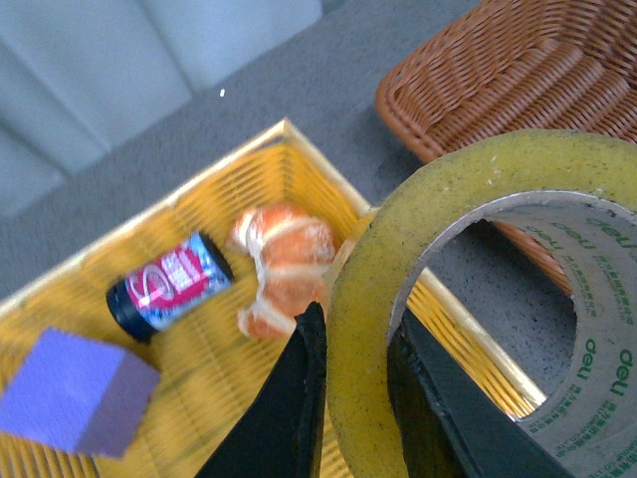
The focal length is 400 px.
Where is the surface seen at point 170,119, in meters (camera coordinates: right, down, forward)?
(-0.148, -0.126, 0.396)

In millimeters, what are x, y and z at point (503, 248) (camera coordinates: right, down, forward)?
(145, 3, 311)

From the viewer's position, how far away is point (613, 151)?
90mm

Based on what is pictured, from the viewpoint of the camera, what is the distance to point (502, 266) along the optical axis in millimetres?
306

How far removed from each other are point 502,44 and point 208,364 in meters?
0.36

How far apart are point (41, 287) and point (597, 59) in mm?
488

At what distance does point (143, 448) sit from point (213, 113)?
298 millimetres

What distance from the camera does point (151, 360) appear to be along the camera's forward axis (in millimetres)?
295

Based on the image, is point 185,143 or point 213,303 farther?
point 185,143

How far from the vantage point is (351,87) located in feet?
1.27

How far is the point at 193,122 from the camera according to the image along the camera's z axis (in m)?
0.39

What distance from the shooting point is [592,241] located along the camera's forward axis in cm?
11.1

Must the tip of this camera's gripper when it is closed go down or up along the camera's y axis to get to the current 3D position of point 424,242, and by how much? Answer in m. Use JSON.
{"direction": "up", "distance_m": 0.019}

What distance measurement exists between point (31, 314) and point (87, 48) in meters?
0.20

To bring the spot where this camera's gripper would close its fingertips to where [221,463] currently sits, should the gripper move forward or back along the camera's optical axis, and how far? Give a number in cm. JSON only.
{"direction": "back", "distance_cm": 4.6}

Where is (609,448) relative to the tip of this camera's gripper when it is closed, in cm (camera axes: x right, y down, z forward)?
(6.9, 3.7, 0.5)

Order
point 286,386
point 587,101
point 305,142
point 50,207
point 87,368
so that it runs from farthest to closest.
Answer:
point 50,207, point 587,101, point 305,142, point 87,368, point 286,386

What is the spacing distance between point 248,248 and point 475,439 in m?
0.24

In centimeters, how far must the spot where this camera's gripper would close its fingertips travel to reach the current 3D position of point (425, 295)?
14.8

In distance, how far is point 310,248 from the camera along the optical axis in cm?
26.0

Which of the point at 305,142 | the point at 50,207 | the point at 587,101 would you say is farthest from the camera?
the point at 50,207

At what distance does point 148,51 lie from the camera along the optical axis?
13.19 inches

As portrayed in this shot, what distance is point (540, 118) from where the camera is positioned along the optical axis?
1.096 feet

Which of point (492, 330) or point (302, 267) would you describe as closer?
point (302, 267)

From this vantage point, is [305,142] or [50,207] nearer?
[305,142]

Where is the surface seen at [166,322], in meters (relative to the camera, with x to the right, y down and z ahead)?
(-0.106, 0.054, 0.278)
